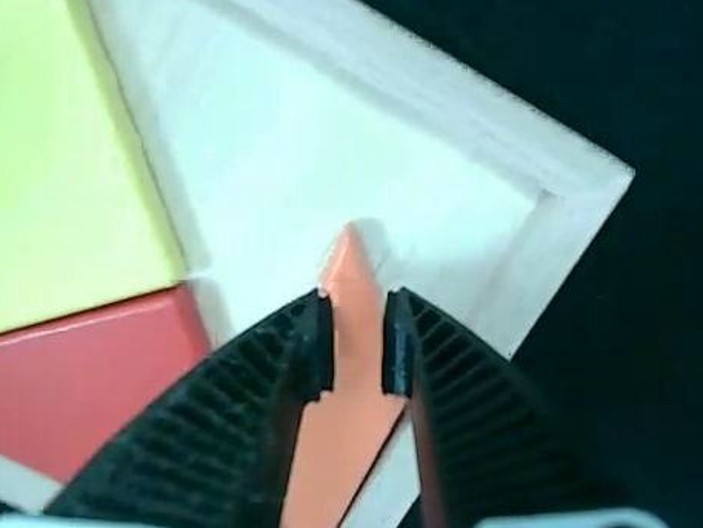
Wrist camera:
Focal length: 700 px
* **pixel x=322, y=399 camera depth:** 14.3cm.
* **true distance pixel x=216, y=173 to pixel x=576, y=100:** 7.0cm.
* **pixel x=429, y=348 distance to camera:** 11.6cm.
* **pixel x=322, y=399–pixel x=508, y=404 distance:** 5.2cm.
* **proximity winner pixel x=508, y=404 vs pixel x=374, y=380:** Pixel x=508, y=404.
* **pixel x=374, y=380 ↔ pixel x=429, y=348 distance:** 2.9cm.
